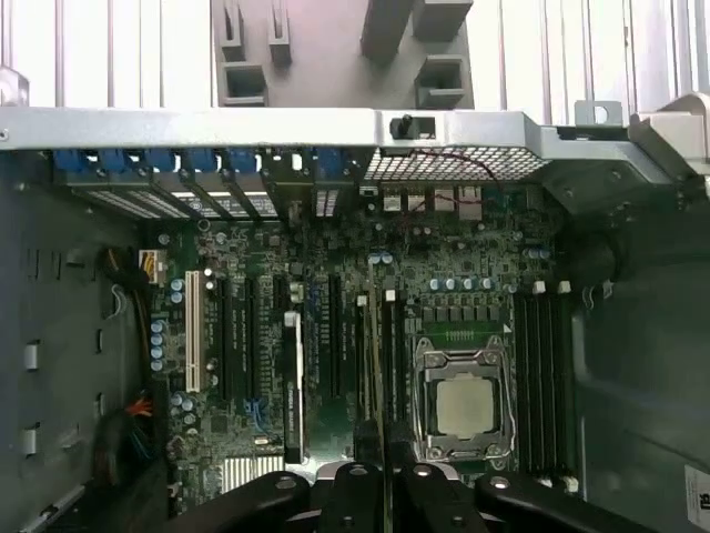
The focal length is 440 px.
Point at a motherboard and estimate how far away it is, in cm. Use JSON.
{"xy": [284, 341], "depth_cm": 25.9}
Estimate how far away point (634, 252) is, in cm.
27.9
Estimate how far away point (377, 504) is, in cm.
9.8
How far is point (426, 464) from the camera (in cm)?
11.9
